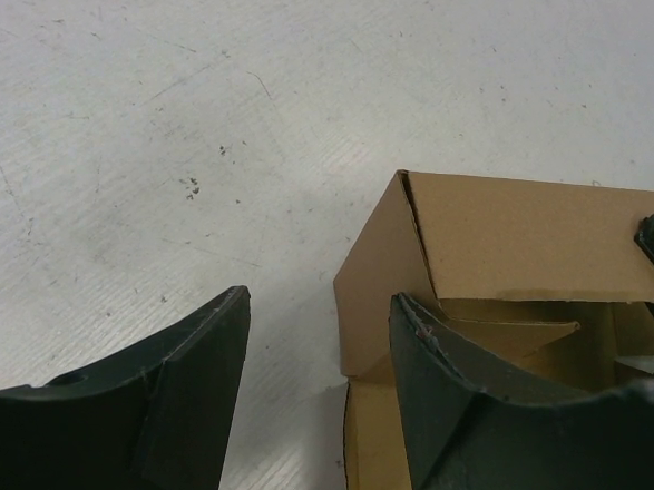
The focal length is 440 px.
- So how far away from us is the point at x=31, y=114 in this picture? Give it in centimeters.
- I'd say 20 centimeters.
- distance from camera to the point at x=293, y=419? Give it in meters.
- Somewhere near 0.20 meters.
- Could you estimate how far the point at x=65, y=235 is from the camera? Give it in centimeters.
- I'd say 19 centimeters.
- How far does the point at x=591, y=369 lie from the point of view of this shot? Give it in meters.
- 0.24 meters, roughly.
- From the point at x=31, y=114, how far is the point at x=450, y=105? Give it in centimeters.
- Approximately 23 centimeters.
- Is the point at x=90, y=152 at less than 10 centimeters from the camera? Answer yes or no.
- No
